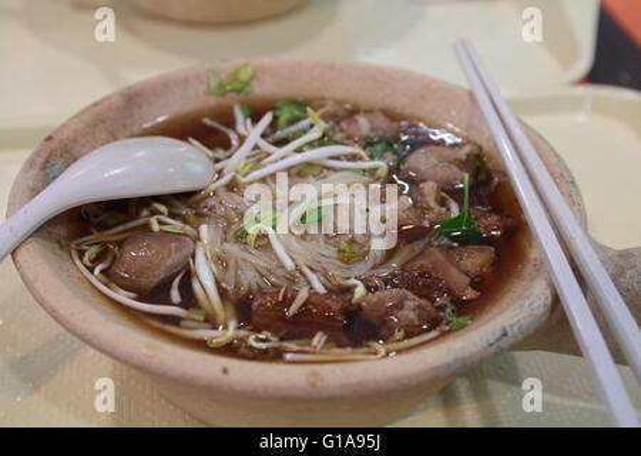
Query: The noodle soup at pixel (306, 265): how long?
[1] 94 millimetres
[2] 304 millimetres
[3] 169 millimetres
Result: [3] 169 millimetres
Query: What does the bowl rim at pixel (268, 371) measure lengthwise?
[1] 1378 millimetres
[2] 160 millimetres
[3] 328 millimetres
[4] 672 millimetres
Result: [2] 160 millimetres
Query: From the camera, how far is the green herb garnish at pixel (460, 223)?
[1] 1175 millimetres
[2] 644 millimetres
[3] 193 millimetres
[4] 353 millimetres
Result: [4] 353 millimetres
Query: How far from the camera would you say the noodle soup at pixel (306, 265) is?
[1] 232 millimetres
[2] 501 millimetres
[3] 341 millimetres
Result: [3] 341 millimetres
